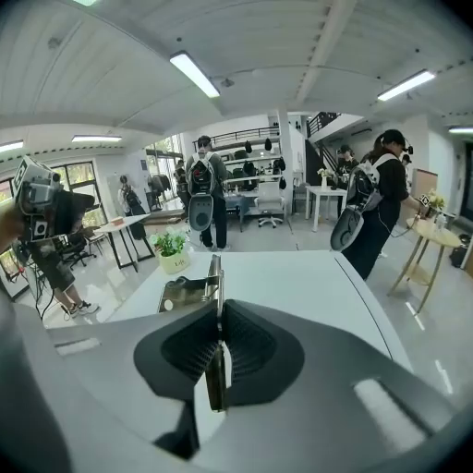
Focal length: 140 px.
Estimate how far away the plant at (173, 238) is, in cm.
53.1
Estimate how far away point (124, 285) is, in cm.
170.4
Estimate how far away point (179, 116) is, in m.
2.791
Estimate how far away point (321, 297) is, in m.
0.333
